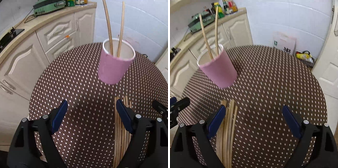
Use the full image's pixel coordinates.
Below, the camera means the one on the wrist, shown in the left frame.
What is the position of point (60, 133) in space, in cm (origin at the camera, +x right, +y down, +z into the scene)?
(-6.3, 12.5, 16.8)

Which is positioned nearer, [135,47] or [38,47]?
[38,47]

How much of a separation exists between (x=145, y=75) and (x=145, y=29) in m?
0.741

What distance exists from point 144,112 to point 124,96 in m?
0.086

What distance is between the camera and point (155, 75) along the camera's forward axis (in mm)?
226

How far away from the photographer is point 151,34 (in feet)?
1.602

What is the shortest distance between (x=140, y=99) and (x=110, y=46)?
0.174m

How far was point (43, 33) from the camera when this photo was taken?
1.353 ft

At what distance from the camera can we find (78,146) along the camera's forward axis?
15.2 cm

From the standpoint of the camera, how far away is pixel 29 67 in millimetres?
470

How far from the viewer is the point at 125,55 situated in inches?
6.84

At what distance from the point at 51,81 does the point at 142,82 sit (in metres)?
0.300

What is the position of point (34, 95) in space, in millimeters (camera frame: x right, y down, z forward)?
(-156, 37, 214)

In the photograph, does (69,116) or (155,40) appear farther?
(155,40)

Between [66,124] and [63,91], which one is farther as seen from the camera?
[63,91]

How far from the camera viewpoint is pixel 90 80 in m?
0.233

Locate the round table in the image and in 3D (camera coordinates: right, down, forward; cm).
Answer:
(78, 77), at (-1.6, -1.8, 23.6)

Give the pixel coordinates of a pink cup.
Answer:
[114, 66]

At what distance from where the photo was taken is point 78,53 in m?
0.283
